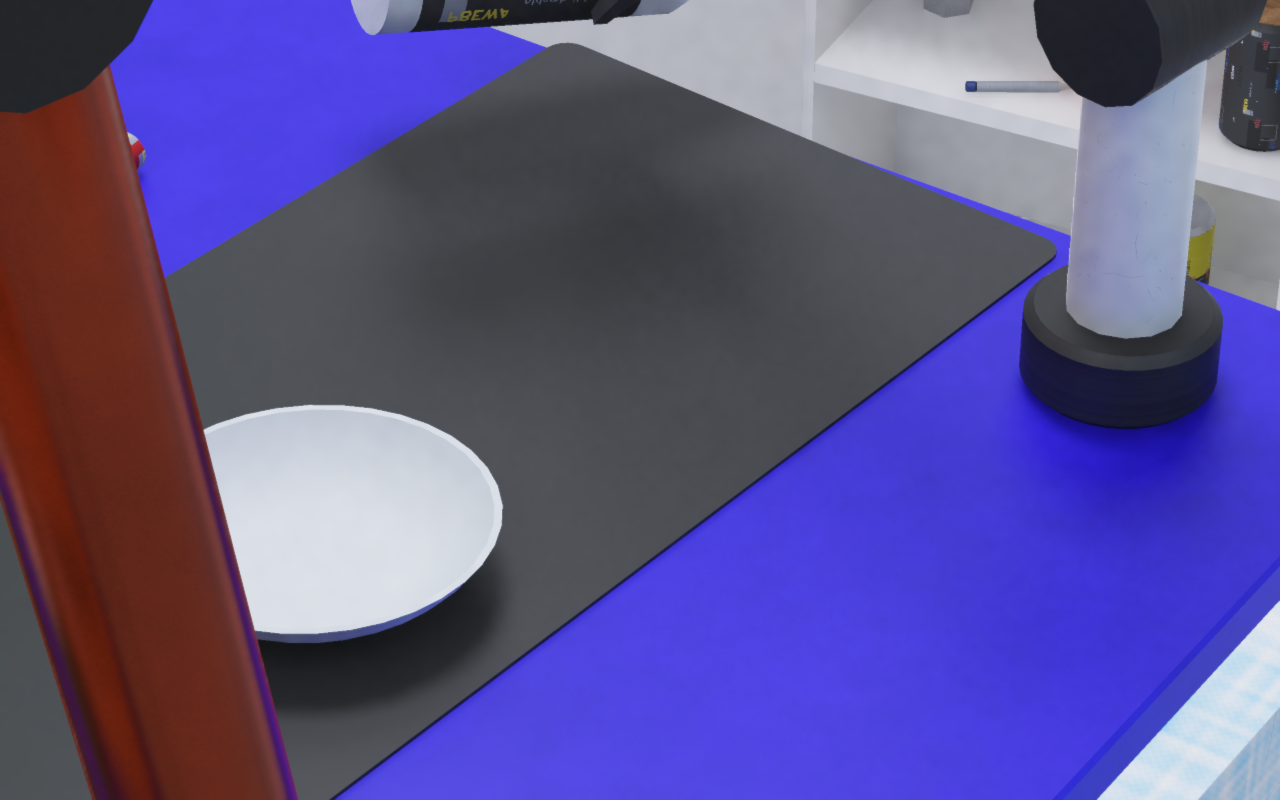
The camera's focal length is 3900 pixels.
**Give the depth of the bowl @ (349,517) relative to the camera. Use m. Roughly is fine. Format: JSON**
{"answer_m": 1.5}

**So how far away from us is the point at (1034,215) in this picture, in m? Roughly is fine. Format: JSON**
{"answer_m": 3.4}

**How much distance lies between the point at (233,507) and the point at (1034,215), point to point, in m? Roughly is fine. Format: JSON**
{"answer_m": 2.0}

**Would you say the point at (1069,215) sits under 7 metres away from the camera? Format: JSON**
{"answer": true}

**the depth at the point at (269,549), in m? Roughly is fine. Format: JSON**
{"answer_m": 1.5}

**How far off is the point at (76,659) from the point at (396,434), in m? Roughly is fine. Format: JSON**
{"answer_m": 0.5}

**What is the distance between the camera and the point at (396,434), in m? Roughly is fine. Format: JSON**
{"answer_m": 1.5}

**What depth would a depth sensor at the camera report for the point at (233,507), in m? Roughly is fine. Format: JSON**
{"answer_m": 1.5}

